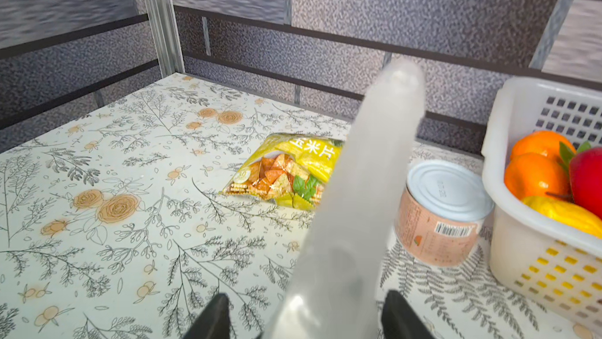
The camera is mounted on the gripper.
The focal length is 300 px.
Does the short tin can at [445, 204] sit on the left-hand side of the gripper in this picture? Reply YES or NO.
NO.

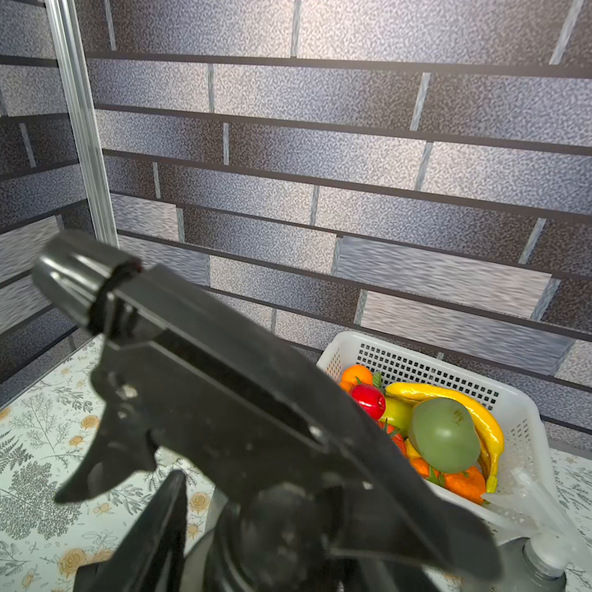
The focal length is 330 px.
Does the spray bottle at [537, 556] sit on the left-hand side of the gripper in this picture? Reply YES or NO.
NO.

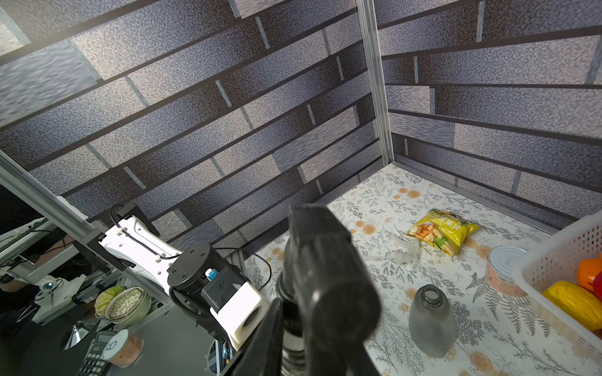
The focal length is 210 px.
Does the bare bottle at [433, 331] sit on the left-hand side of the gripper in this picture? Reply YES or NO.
NO.

